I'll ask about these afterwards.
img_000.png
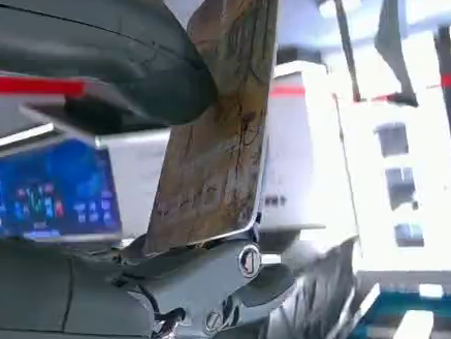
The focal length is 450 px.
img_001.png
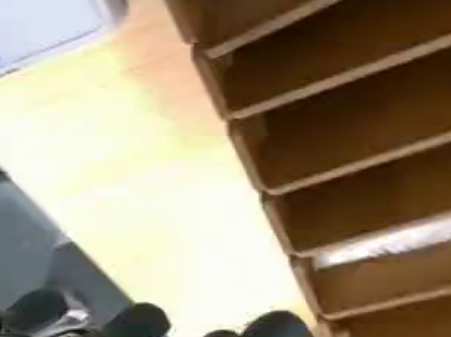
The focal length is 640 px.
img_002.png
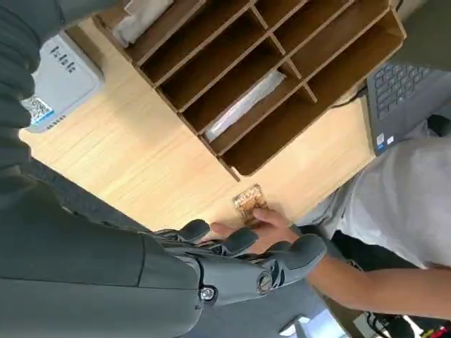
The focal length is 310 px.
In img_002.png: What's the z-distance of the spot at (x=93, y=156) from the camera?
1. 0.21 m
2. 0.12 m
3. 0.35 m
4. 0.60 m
3
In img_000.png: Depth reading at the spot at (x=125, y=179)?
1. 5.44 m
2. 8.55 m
1
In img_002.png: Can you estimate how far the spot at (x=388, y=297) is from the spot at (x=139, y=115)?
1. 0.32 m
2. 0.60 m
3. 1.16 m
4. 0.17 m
2
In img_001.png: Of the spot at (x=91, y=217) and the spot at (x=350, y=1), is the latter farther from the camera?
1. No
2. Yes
1
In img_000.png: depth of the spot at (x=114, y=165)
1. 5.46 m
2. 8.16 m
1
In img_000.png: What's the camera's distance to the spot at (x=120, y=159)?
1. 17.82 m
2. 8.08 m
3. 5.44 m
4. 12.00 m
3
